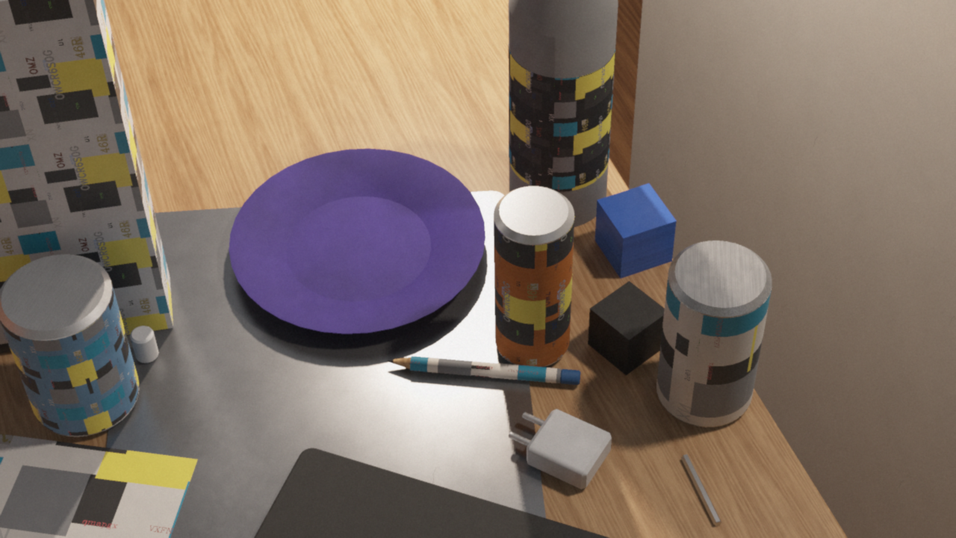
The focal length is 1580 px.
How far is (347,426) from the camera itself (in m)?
1.08

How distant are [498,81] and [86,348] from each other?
0.46m

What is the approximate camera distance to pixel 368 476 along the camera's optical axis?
1.03 metres

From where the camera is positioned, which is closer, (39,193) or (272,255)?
(39,193)

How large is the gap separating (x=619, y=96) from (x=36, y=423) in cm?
169.0

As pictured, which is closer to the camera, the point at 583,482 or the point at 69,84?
the point at 69,84

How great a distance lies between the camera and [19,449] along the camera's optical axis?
107.0 cm

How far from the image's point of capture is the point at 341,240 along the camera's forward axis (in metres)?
1.19

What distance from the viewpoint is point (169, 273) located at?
1178mm

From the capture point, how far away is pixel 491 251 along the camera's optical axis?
1188 millimetres

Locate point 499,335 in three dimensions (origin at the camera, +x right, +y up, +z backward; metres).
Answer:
(0.015, -0.047, -1.101)

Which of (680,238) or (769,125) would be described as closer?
(769,125)

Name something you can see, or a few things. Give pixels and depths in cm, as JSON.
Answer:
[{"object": "cylinder", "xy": [144, 344], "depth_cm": 110.3}]

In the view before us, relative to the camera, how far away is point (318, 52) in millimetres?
1353

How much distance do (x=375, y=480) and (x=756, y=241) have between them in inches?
28.71

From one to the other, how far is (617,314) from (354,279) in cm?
20.2

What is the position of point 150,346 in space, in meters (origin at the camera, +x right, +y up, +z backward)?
(-0.230, -0.054, -1.108)

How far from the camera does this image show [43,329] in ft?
3.27
